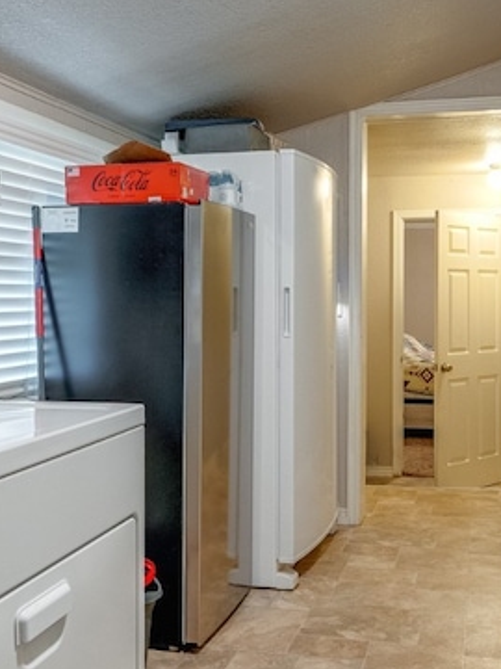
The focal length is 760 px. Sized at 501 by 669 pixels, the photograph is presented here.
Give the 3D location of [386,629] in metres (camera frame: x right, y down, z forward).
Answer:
(0.48, 1.01, 2.68)

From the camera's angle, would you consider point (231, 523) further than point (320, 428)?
No

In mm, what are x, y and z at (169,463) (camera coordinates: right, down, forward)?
(-249, 402, 2494)

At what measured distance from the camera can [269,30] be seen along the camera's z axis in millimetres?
2615

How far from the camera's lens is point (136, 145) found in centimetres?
260

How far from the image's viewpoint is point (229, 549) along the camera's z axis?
9.21 ft

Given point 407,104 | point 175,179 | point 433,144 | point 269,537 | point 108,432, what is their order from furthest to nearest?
point 433,144 > point 407,104 > point 269,537 > point 175,179 > point 108,432

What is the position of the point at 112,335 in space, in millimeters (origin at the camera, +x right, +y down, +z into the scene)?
(-443, -6, 2539)

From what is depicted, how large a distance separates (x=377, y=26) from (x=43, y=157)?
134 centimetres

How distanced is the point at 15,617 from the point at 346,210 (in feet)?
10.1

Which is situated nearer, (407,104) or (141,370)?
(141,370)

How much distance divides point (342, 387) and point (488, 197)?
7.89 feet

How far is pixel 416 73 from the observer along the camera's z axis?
352 centimetres

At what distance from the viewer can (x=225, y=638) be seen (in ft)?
8.70

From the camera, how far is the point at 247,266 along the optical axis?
2.91m

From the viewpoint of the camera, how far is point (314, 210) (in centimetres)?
325

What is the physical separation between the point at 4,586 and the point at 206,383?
4.86 feet

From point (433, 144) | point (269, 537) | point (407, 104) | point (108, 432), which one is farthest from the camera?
point (433, 144)

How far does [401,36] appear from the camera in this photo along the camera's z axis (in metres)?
2.98

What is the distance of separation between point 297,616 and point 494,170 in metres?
3.74

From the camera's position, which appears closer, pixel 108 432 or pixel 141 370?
pixel 108 432

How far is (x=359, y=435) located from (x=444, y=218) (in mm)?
1838

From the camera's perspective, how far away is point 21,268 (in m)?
2.65
